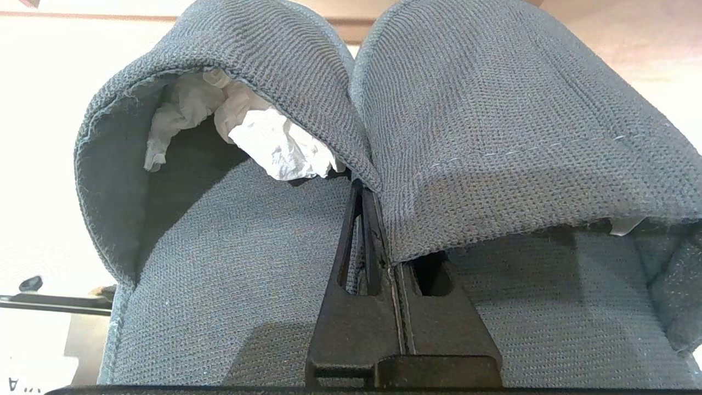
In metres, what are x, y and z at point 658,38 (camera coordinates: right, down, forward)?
(0.575, -0.299, 0.654)

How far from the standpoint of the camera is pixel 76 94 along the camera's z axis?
2.121ft

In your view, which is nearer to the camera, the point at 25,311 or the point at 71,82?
the point at 25,311

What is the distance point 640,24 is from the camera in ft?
2.130

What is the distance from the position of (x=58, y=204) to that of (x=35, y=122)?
0.531 ft

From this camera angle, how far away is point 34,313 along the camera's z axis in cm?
37.4

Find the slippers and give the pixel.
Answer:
(482, 137)

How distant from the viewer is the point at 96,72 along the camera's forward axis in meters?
0.651

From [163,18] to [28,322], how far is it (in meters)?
0.504

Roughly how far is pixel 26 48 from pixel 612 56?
110.5cm

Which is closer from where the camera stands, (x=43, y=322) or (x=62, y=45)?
(x=43, y=322)

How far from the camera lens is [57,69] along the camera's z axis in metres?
0.653

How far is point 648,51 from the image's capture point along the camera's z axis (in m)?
0.659

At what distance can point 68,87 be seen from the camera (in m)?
0.648

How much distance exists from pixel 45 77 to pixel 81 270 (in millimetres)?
368

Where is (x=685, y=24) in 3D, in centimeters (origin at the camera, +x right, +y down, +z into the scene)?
(62.5, -32.5, 65.6)

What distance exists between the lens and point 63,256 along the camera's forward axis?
60.6 cm
